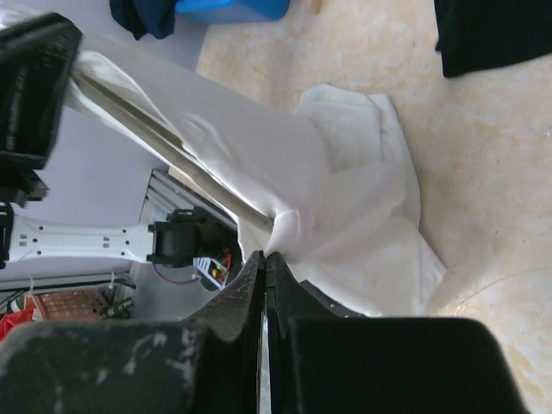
> Compare the point at column 191, row 194 with the point at column 345, row 159: which one is closer to the camera?
the point at column 345, row 159
> Which is nearer to us in this shot, the point at column 504, row 310 or the point at column 140, row 398?
the point at column 140, row 398
> At what distance from the camera does the point at column 396, row 56 appear, in m?
0.447 m
> Work out how far the point at column 33, row 18 is from the camera's viewpoint. Give it in m.
0.186 m
> Give the depth of the point at column 210, row 306 relative to the camera. Give it in m.
0.085 m
> Distance, the point at column 504, row 310 to the point at column 140, row 398, in m?
0.422 m
> The point at column 396, row 56 is how far from the point at column 33, row 18, in m?
0.406 m
